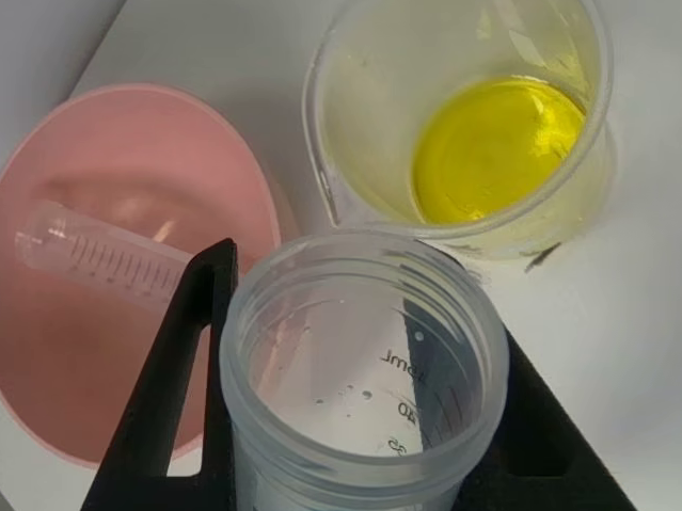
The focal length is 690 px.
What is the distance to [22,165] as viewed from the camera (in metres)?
0.281

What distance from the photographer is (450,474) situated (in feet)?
0.260

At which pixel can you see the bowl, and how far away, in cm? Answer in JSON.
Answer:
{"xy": [56, 379], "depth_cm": 29.1}

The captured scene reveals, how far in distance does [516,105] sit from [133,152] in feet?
0.527

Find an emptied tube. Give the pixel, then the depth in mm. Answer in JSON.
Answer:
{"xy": [98, 255], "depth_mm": 288}

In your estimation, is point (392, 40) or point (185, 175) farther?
point (185, 175)

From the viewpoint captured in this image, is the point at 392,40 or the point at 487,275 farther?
the point at 487,275

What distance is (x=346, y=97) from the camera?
21.9cm

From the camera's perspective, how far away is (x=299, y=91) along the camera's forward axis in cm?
31.8

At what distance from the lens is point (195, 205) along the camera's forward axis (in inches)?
12.43

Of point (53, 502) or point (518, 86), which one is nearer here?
point (518, 86)

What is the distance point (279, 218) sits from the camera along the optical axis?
236 millimetres

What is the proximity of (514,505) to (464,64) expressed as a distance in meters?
0.237

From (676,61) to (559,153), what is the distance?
0.050 meters

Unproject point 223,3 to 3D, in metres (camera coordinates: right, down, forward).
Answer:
(-0.058, -0.123, 0.337)

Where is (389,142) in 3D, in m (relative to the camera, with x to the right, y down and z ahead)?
(0.019, -0.046, 0.289)

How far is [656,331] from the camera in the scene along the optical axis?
0.857 ft

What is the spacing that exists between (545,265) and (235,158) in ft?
0.417

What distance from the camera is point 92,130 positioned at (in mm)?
284
